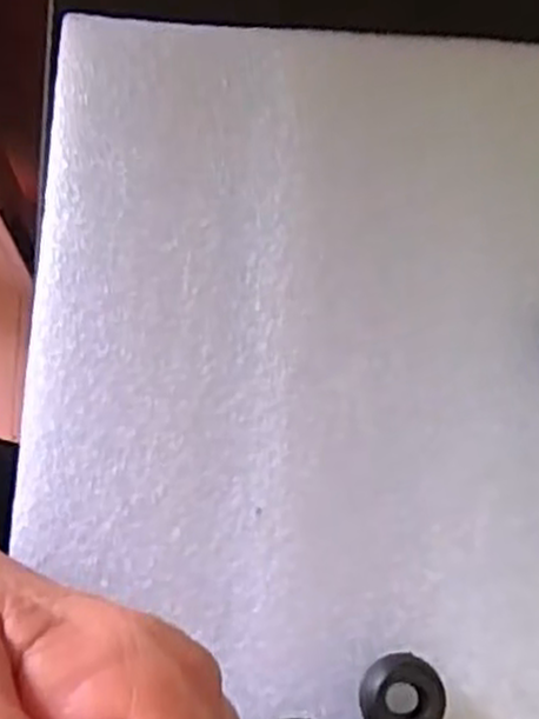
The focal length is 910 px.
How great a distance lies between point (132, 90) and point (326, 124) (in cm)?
6.1

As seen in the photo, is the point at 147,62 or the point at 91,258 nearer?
the point at 91,258

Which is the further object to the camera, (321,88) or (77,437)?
(321,88)

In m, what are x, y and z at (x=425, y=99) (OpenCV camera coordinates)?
(0.047, -0.079, 0.276)

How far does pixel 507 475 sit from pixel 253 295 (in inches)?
3.24

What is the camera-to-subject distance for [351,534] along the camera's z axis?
22.6cm

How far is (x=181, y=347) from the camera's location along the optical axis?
240 mm

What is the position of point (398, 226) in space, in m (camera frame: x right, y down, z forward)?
(0.037, -0.038, 0.263)

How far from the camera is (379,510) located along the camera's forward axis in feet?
0.753

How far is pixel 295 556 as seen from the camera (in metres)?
0.223

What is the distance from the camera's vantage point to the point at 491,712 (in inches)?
8.38

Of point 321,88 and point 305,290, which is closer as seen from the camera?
point 305,290

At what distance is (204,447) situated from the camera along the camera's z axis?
0.230 meters

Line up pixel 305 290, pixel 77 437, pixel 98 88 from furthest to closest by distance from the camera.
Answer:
pixel 98 88 > pixel 305 290 > pixel 77 437

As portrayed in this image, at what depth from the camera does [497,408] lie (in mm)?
243

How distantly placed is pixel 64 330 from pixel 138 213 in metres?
0.042

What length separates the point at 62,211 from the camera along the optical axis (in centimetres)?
25.4

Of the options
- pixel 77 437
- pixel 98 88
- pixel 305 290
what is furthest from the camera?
pixel 98 88

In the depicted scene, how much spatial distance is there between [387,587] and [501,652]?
0.102 ft

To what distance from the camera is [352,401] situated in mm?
241

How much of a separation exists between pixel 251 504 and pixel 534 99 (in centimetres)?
15.0

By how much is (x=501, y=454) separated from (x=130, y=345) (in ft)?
0.334

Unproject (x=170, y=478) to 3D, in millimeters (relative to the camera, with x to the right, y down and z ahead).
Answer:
(-25, 30, 225)
